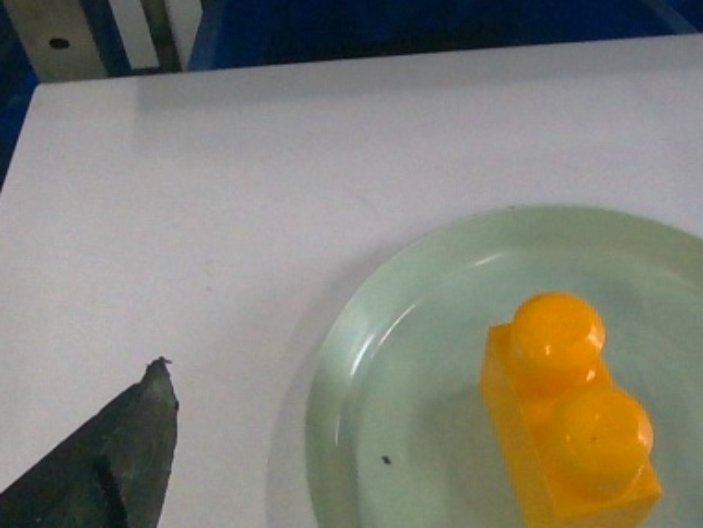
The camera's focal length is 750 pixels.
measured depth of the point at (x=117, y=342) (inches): 11.4
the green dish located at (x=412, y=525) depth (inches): 9.1
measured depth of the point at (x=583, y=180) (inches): 13.1
